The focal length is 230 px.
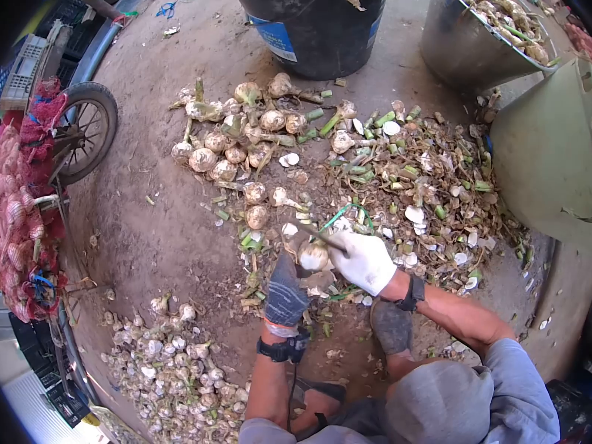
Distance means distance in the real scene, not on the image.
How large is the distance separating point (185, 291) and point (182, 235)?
0.567ft

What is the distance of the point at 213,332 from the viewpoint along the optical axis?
613 mm

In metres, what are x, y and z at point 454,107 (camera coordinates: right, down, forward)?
(0.410, -0.307, 0.435)

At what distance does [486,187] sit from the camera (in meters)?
0.39

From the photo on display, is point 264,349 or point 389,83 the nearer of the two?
point 264,349

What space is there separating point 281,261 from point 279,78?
1.297 feet

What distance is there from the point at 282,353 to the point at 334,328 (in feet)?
0.83

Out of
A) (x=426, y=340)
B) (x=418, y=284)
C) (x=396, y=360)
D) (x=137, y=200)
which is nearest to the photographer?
(x=418, y=284)

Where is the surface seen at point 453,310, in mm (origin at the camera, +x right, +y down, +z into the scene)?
(247, 139, 277)

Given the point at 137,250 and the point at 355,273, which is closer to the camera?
the point at 355,273

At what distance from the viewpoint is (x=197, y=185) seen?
1.844 feet

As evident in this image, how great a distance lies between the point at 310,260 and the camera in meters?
0.36

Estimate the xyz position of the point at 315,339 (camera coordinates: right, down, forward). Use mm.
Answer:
(48, 317, 555)

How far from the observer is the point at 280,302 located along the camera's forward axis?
1.099 feet

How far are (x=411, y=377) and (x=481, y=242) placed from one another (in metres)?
0.48

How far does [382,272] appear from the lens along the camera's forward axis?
1.052 ft

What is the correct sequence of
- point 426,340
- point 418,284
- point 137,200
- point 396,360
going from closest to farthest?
point 418,284
point 396,360
point 426,340
point 137,200

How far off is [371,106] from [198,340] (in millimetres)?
851

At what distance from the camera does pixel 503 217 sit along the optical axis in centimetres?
42.6

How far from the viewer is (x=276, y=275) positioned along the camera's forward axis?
353mm

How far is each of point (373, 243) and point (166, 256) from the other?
0.58 meters

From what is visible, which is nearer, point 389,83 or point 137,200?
point 389,83

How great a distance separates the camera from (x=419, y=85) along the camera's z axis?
1.454 feet
